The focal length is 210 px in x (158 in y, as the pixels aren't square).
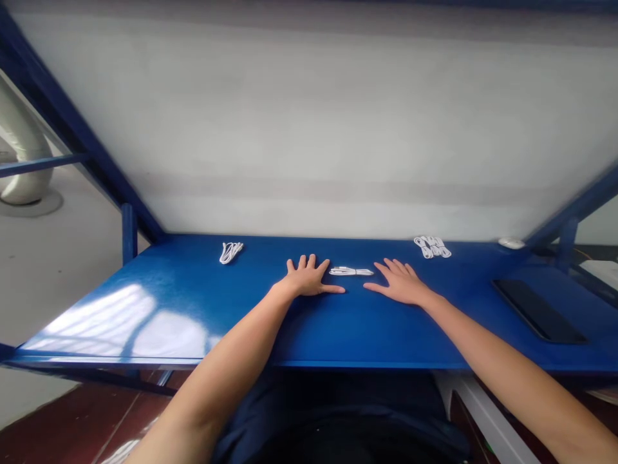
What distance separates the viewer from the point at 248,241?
608 millimetres

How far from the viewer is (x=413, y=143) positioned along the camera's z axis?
1.407 feet

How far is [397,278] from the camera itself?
0.455m

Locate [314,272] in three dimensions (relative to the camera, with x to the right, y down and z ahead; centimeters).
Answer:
(1.3, 11.7, 45.0)

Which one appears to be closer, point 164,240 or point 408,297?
point 408,297

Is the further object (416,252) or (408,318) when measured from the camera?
(416,252)

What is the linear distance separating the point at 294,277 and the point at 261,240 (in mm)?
235

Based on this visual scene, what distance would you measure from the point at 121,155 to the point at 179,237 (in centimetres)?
28.9

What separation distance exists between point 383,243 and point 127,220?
0.710 metres

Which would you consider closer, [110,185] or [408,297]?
[408,297]

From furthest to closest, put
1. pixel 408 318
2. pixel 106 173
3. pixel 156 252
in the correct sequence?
pixel 156 252 > pixel 106 173 > pixel 408 318

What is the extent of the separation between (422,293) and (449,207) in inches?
12.55

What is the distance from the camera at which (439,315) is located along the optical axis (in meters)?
0.363

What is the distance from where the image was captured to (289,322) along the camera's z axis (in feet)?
1.208

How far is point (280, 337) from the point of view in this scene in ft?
1.129

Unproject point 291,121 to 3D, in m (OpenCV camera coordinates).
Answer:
(-0.033, -0.284, 0.406)

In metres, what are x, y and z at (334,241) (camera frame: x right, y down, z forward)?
(0.078, 0.039, 0.608)

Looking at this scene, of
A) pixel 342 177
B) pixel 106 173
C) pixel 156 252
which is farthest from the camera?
pixel 156 252

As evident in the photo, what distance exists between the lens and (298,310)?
0.396 m

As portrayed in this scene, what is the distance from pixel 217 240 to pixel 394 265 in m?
0.497

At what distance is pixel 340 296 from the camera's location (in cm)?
42.9

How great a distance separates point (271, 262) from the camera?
0.542 metres

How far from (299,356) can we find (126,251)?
58.4 centimetres
